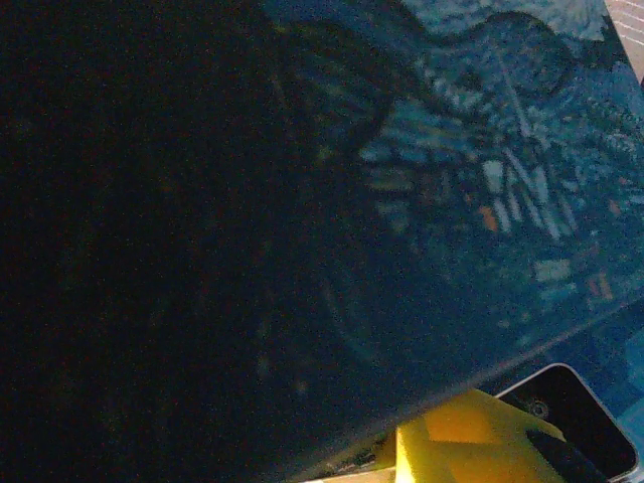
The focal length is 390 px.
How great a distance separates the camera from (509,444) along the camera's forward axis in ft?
0.190

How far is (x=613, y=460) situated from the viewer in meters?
0.137

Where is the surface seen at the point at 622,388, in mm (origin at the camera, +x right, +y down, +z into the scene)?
(445, 219, 574)

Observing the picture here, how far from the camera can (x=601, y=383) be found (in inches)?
23.13

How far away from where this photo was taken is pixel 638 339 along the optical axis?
22.90 inches

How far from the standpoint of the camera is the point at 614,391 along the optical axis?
57.8 cm

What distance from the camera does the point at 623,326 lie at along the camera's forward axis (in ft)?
1.949

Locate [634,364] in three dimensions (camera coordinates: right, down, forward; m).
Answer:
(0.464, 0.184, 0.576)

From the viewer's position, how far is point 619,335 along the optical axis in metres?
0.594

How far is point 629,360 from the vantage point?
0.579m

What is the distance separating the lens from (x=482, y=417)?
0.212ft

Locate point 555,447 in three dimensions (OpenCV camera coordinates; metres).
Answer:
(0.033, 0.029, 0.054)
